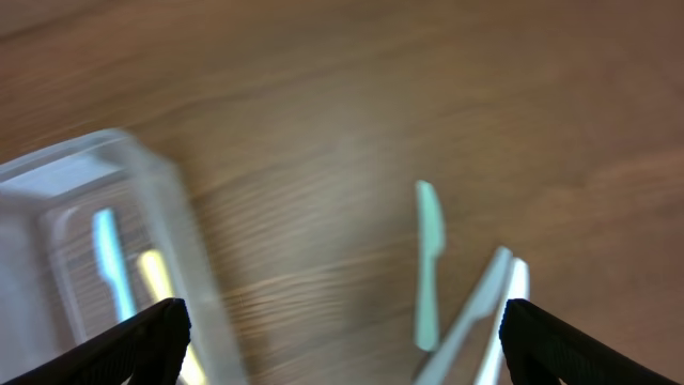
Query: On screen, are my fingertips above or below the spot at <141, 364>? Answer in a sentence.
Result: In the image, the fingertips are above the spot at <141, 364>.
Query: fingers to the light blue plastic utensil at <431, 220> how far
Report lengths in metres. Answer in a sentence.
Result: From the end effector fingertips to the light blue plastic utensil at <431, 220> it is 0.297 meters.
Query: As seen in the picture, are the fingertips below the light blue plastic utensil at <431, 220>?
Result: Yes.
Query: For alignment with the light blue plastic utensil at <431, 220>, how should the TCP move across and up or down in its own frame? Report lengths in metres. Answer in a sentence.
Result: In the gripper's frame, pointing the fingers straight at the light blue plastic utensil at <431, 220> calls for a shift of 0.098 meters to the right and 0.113 meters down.
